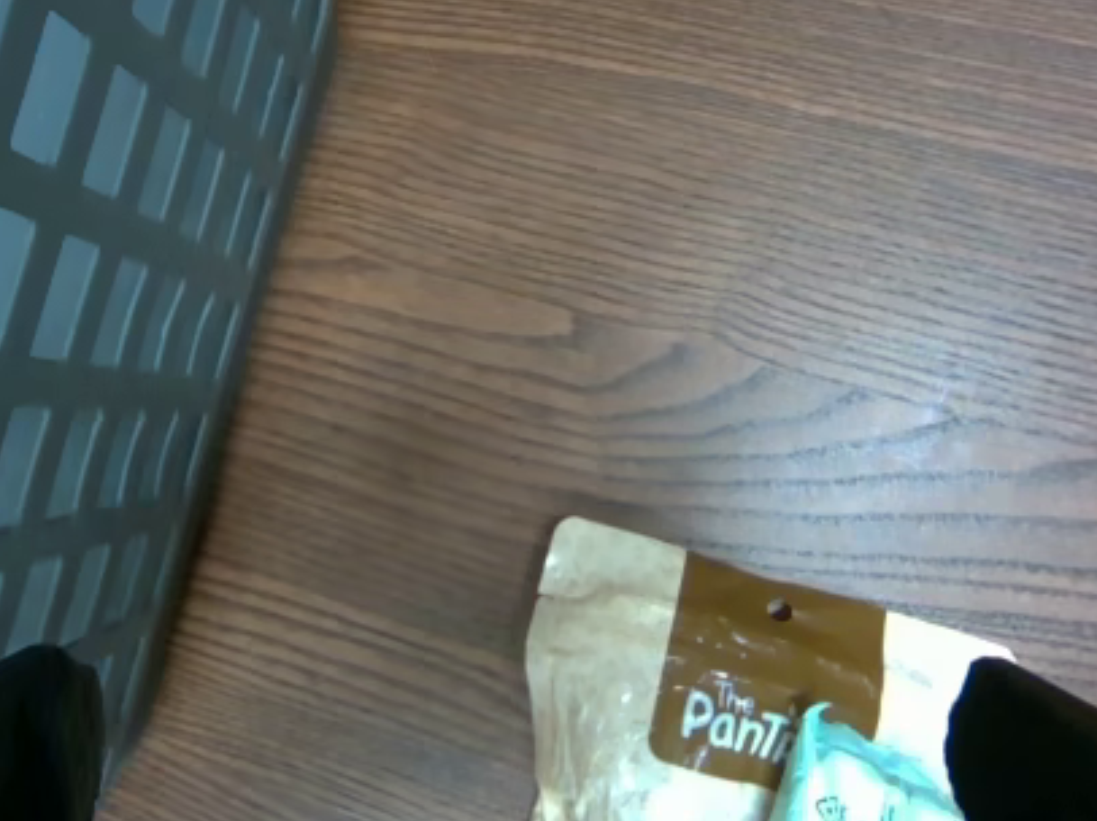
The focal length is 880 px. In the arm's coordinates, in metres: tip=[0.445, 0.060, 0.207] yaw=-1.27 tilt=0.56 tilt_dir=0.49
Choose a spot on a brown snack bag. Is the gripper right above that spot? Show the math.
Brown snack bag: at (687, 649)
Where the gripper would land: (578, 550)
Offset right in the image ≈ 0.034 m
Offset up in the image ≈ -0.029 m
Image right, in the arm's axes = (cos(yaw), sin(yaw)) = (cos(-1.27), sin(-1.27)) = (0.296, -0.955)
Image up, in the arm's axes = (-sin(yaw), cos(yaw)) = (0.955, 0.296)
Move = offset right · image right + offset up · image up = 0.034 · (0.296, -0.955) + (-0.029) · (0.955, 0.296) = (-0.018, -0.041) m
New position = tip + move = (0.445, 0.060) + (-0.018, -0.041) = (0.427, 0.019) m
Length of the move = √((-0.018)² + (-0.041)²) = 0.045 m
Lined up (within 0.02 m)? 0.045 ≥ 0.02, so no
